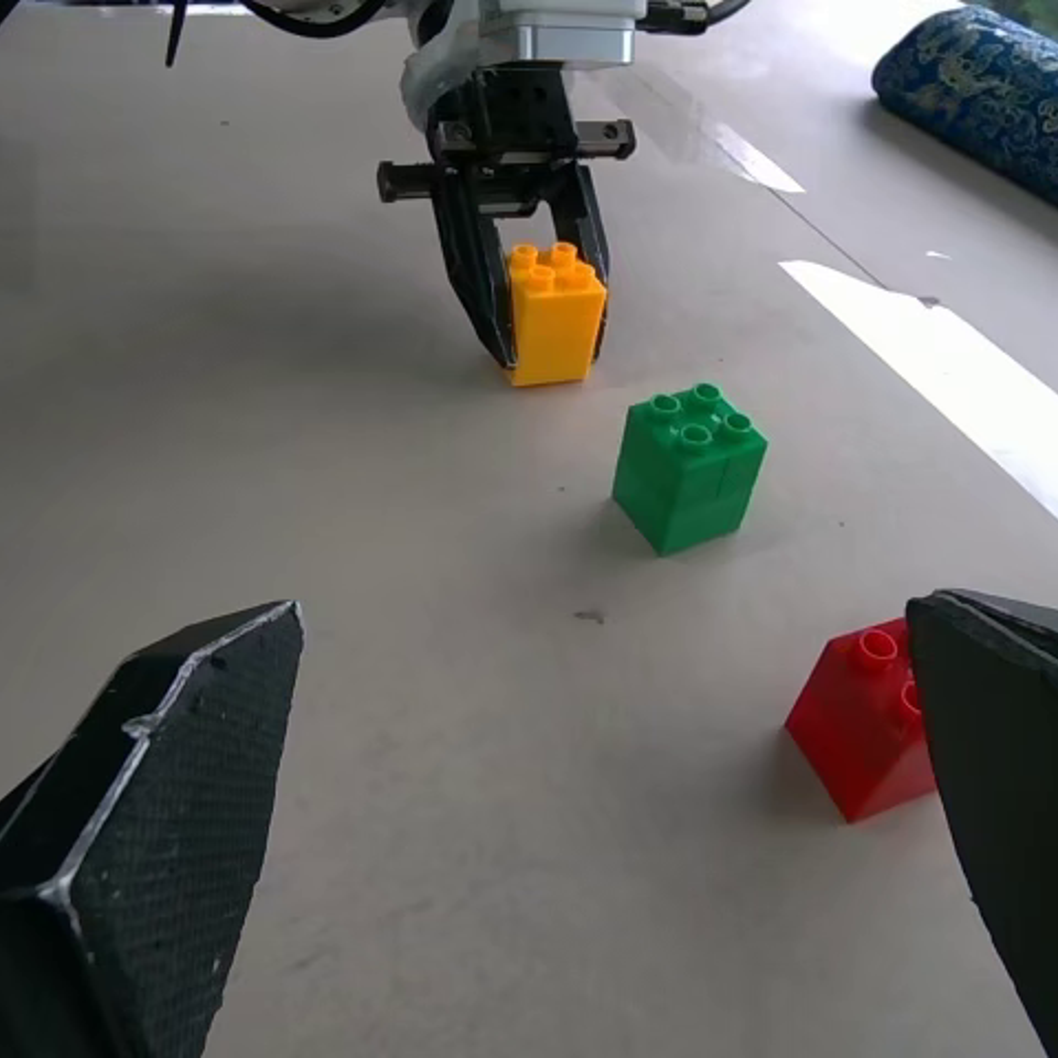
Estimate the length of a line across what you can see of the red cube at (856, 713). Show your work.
Actual size ≈ 4.2 cm
Edges: (833, 637), (887, 810)
Size in pixels = √((887 - 833)² + (810 - 637)²) = 181 px
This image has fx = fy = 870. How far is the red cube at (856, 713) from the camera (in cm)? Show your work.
Depth = focal length × actual size / size in pixels = 870 × 4.2 / 181 = 20.2 cm
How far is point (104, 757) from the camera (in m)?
0.064
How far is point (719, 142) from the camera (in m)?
0.486
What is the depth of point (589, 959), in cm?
17.9
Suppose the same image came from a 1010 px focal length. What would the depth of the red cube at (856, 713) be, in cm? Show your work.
Depth = focal length × actual size / size in pixels = 1010 × 4.2 / 181 = 23.4 cm
